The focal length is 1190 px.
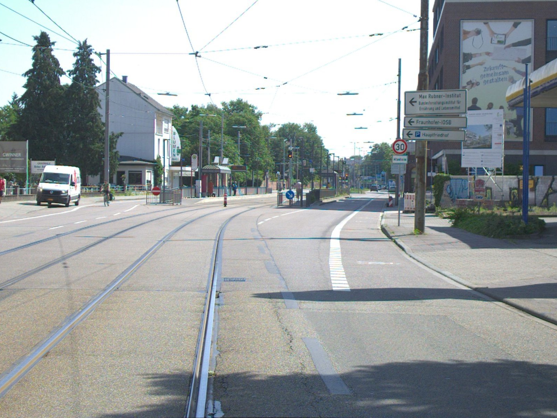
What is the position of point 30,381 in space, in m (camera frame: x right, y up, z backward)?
(-1.85, -1.28, -8.85)

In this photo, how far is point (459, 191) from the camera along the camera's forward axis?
67100 millimetres

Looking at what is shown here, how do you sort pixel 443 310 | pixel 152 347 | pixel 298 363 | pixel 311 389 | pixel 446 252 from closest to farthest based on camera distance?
pixel 311 389
pixel 298 363
pixel 152 347
pixel 443 310
pixel 446 252

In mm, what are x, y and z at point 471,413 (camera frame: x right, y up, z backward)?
(1269, -1334, -7871)

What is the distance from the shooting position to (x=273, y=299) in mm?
15402

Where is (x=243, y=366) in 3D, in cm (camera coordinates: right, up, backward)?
(-29, -128, -978)

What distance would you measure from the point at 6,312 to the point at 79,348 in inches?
116

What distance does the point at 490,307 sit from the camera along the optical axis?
50.4 feet

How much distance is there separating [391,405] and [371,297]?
7870mm

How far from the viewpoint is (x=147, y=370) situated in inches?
373

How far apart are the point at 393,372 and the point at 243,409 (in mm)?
1913

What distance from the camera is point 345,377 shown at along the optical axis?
9.26 metres

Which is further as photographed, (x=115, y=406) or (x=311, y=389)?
(x=311, y=389)

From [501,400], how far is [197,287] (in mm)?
9114

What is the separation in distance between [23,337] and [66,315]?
189 cm

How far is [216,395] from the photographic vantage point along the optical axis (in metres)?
8.50

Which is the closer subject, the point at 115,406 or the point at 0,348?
the point at 115,406

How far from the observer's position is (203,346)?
10.9 metres

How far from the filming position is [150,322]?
12741 mm

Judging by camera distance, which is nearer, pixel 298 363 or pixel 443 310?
pixel 298 363

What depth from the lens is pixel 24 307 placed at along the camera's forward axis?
13945mm

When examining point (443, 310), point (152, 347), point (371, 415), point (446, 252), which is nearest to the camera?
point (371, 415)

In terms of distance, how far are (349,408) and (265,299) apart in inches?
292
